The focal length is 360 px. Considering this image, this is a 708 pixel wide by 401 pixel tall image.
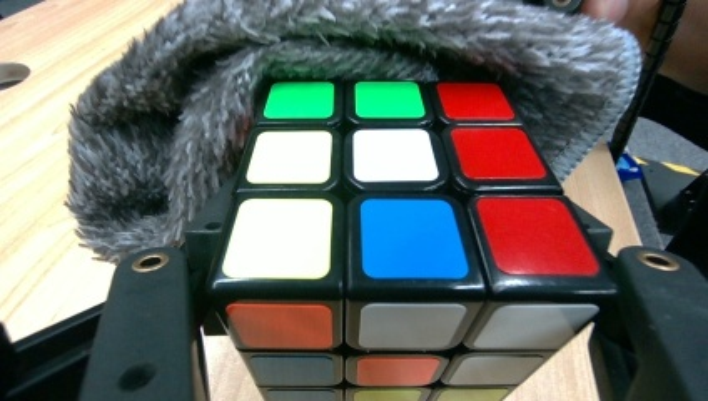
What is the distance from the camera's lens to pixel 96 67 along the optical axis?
328 mm

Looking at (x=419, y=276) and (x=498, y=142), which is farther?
(x=498, y=142)

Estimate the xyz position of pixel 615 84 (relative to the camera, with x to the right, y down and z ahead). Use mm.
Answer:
(81, -36, 110)

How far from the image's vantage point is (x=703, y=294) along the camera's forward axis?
61mm

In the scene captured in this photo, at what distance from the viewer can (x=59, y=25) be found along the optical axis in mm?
377

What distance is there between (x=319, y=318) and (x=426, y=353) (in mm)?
27

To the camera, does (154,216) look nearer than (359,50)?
No

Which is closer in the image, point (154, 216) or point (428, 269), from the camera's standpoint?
point (428, 269)

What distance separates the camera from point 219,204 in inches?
3.32

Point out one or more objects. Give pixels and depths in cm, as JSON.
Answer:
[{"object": "cloth", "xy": [207, 92], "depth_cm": 11.6}, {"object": "cube", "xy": [401, 226], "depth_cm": 7.2}]

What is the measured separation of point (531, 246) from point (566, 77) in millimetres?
71

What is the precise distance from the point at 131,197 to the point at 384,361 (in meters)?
0.11

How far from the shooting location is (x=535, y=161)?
83 mm

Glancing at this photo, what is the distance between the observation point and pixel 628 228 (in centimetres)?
23.9

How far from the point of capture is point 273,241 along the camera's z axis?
2.74 inches

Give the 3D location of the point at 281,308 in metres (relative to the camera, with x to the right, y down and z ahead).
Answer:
(-0.013, 0.020, 0.067)

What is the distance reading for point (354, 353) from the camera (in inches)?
3.09

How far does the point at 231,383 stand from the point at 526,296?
14.7 cm
